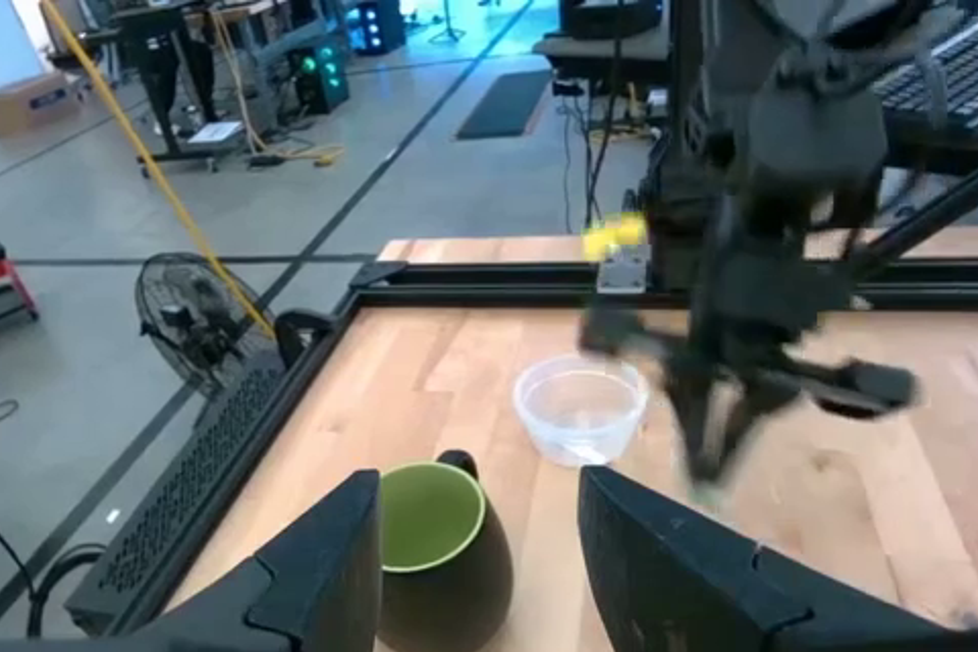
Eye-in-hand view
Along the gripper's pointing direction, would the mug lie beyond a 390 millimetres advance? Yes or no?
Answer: No
